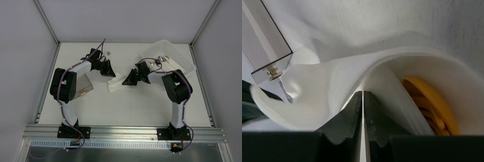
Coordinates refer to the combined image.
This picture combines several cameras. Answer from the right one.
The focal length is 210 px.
Am I, at my fingertips, closer than 3 inches to the utensils located at x=431, y=103?
A: Yes B: No
A
